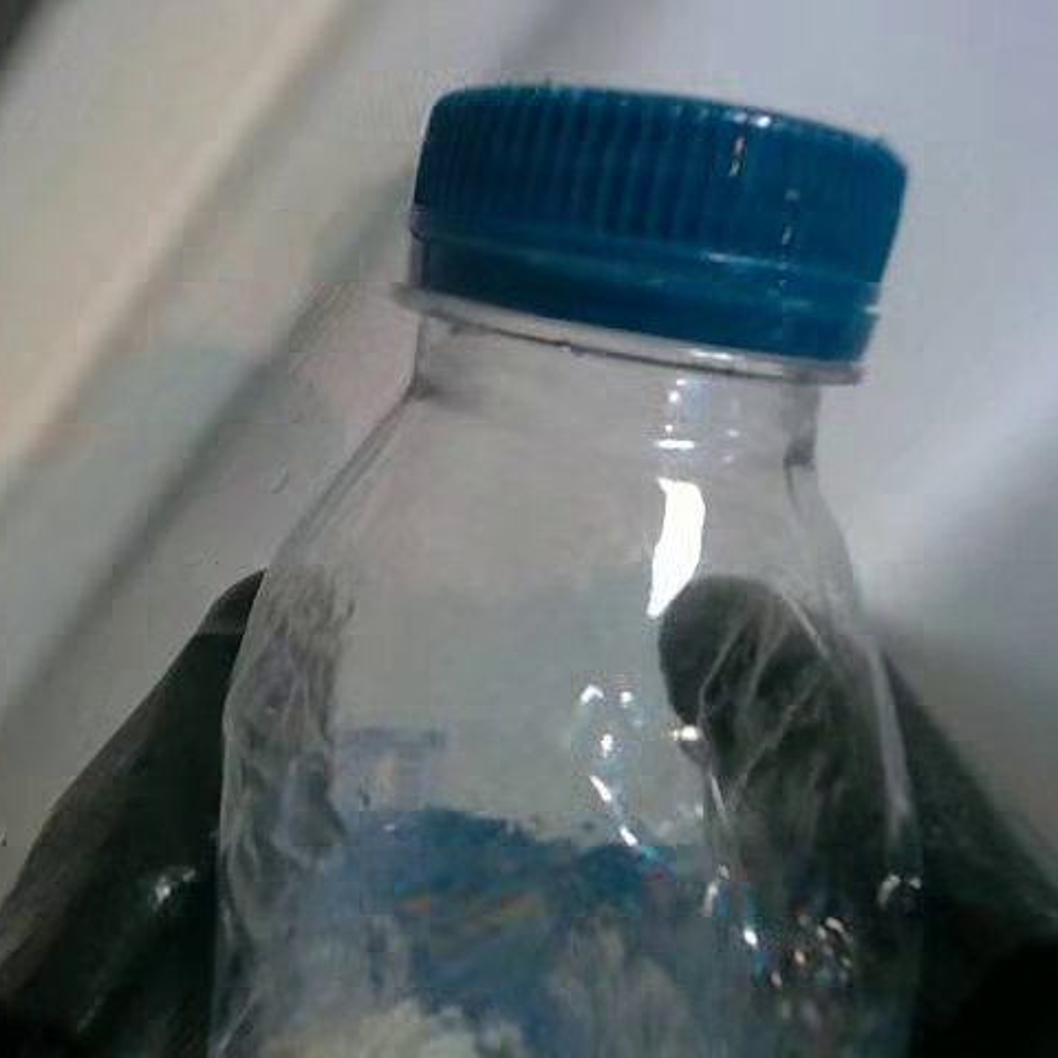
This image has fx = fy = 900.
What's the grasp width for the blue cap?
around 1.5 centimetres
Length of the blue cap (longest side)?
around 3.4 centimetres
